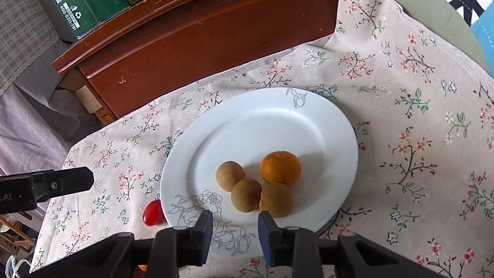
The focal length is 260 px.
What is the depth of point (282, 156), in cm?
21.4
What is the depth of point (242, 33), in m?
0.34
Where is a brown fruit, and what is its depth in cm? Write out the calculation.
Location: (229, 172)
Opposite edges: (219, 184), (239, 164)
Size in pixels = √((239 - 219)² + (184 - 164)²) = 28 px
Real size ≈ 2.7 cm
Distance from the camera = focal length · real size / size in pixels = 260 · 2.7 / 28 = 25.1 cm
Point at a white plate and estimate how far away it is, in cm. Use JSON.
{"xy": [258, 122], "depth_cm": 29.3}
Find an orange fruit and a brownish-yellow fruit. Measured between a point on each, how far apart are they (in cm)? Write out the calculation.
Orange fruit: at (281, 166), depth ≈ 21.0 cm
Brownish-yellow fruit: at (246, 192), depth ≈ 21.3 cm
Difference across the image ≈ 3.6 cm
Depth difference = 21.3 - 21.0 = 0.3 cm
Total distance = √(difference across the image² + depth difference²) = √(3.6² + 0.3²) = 3.6 cm
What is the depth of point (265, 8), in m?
0.31
